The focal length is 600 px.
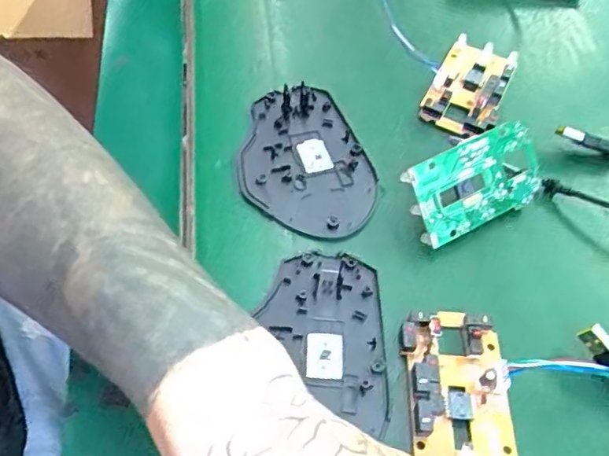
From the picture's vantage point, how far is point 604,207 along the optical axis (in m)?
0.334

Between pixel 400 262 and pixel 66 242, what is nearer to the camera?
pixel 66 242

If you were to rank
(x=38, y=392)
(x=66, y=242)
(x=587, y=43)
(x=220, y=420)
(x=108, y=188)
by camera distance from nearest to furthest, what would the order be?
(x=220, y=420)
(x=66, y=242)
(x=108, y=188)
(x=38, y=392)
(x=587, y=43)

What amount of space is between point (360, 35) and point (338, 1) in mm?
49

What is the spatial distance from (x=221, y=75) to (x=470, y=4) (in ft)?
0.710

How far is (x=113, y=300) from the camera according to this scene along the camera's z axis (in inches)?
7.90

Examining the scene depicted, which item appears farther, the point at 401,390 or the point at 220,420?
the point at 401,390

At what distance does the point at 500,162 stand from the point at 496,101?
74 millimetres

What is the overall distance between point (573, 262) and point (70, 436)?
0.867ft

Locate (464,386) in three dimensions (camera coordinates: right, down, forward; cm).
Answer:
(7.3, 7.2, 27.2)

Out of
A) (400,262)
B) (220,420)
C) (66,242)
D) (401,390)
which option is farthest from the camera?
(400,262)

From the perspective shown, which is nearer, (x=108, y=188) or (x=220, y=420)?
(x=220, y=420)

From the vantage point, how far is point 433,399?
0.261 metres

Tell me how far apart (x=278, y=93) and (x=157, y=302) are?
20.2cm

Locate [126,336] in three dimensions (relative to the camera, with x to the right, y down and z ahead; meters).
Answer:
(-0.058, 0.035, 0.194)

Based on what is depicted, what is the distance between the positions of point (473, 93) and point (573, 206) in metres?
0.099

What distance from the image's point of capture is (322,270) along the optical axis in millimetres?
304

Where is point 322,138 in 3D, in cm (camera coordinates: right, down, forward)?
(1.1, -5.3, 35.8)

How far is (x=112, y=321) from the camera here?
0.648ft

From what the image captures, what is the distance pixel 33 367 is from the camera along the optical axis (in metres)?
0.387

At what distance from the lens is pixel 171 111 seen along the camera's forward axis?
383 mm

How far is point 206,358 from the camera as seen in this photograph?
0.192 metres

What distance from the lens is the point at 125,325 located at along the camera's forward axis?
0.642 ft
